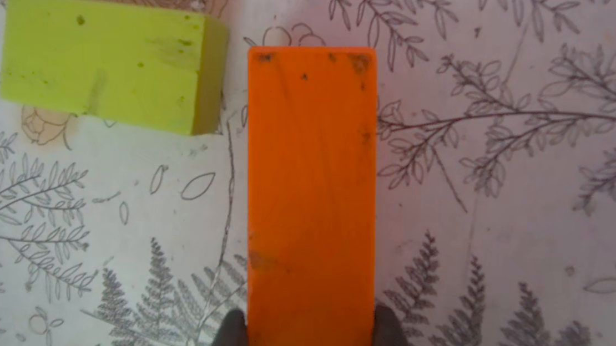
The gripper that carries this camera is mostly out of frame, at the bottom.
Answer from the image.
the orange block at (312, 88) approach-axis distance ahead of gripper: 1 cm
the orange block at (312, 88) in-plane gripper correction: Right by 0 cm, up by 6 cm
estimated depth of the lime-green block at (123, 62): 10 cm
required lateral move for the lime-green block at (123, 62): Left
